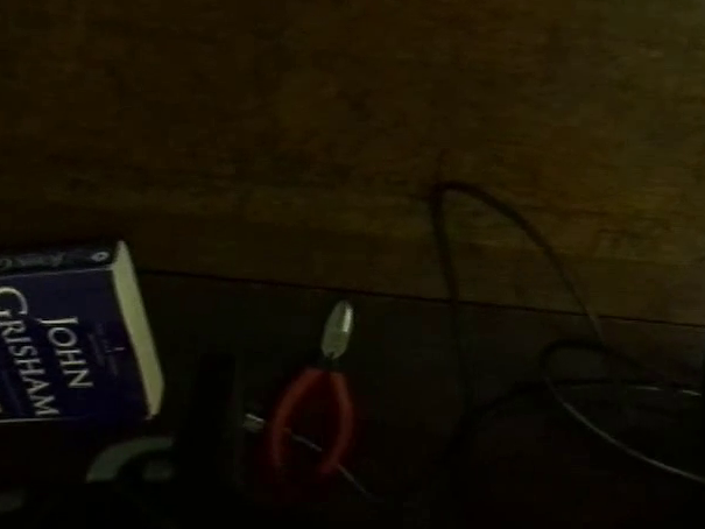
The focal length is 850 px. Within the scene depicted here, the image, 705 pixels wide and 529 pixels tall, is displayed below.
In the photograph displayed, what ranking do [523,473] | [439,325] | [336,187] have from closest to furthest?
[336,187]
[439,325]
[523,473]

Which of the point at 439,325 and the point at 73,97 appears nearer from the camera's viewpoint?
the point at 73,97

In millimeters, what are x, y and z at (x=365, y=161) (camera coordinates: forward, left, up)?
(462, -7, 55)

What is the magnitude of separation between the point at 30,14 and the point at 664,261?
1.196 ft

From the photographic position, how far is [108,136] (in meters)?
0.46

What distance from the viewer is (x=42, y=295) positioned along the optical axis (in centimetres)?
47.0

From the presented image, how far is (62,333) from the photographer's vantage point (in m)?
0.48

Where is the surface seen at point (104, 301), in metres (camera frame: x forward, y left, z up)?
(0.470, 0.138, -0.021)

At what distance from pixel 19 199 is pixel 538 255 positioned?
0.30 meters

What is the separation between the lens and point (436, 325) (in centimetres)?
51.2

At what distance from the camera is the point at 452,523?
59.1 centimetres

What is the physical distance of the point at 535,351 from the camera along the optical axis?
519 mm

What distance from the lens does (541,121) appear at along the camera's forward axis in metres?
0.45

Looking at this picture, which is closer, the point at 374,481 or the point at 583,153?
the point at 583,153

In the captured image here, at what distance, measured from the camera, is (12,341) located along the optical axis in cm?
48.7

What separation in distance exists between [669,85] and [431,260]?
15.3cm

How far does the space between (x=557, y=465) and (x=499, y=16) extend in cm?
29.5
